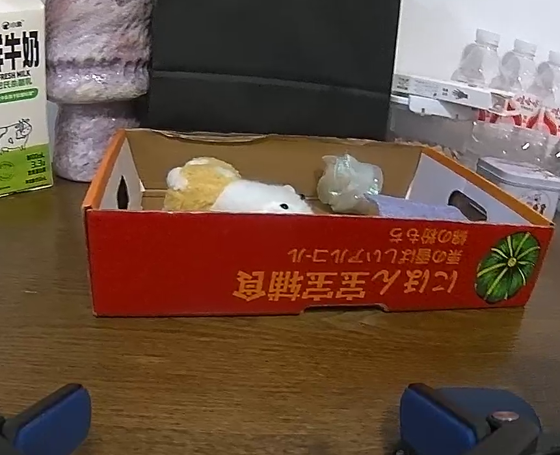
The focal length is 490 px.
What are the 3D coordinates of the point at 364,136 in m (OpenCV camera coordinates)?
(0.093, -0.101, 0.522)

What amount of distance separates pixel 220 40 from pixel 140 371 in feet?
1.183

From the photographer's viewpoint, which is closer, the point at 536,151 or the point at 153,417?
the point at 153,417

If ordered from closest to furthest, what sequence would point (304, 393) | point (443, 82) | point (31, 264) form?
point (304, 393), point (31, 264), point (443, 82)

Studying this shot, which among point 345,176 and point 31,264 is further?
point 345,176

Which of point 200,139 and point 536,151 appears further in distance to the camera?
point 536,151

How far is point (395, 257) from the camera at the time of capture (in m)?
0.307

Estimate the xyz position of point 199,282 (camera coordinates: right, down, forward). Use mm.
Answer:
(-48, 33, 286)

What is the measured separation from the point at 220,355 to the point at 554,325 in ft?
0.859

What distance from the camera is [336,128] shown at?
51.8 centimetres

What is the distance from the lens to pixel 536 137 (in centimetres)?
60.3

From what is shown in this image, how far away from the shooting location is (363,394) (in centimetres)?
24.7

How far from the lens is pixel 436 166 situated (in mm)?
504

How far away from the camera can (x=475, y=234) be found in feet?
1.027

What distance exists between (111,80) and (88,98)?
1.21 inches

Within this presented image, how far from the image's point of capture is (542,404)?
0.248 metres

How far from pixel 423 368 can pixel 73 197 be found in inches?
15.09

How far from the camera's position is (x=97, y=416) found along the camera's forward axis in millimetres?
210

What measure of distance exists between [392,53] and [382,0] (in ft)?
0.191

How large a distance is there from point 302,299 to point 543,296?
0.751 ft

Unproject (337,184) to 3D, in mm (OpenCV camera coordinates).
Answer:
(56, -42, 469)

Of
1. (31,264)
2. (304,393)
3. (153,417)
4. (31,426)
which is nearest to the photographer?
(31,426)

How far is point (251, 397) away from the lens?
0.237 m
